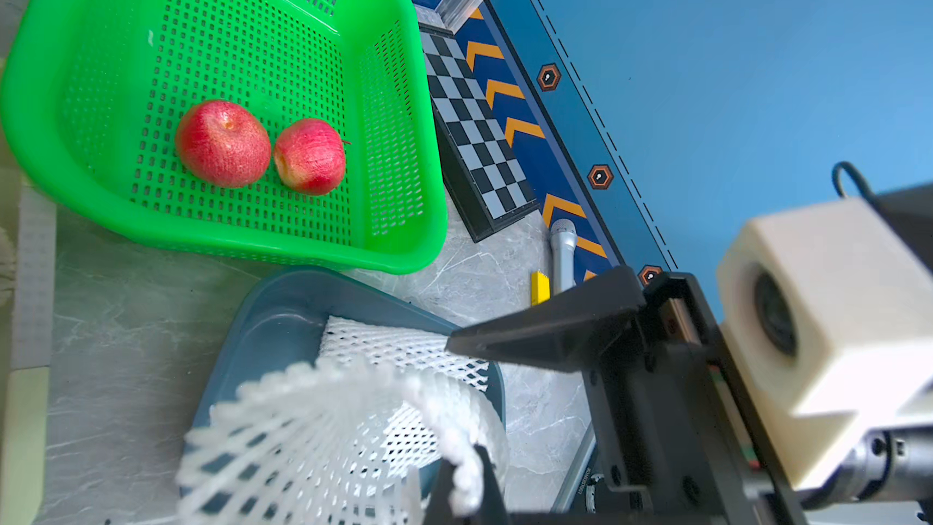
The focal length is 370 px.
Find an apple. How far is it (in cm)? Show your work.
Pixel: (223, 148)
Edge pixels: (202, 178), (246, 109)
Size in pixels = sqrt((246 - 202)**2 + (178 - 109)**2) = 82 px
True size ~ 5.8 cm
Depth = focal length * true size / size in pixels = 370 * 5.8 / 82 = 26.2 cm
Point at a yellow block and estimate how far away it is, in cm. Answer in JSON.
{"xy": [539, 282], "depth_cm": 57.5}
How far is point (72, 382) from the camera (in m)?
0.21
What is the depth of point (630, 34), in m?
0.58
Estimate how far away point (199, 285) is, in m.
0.27
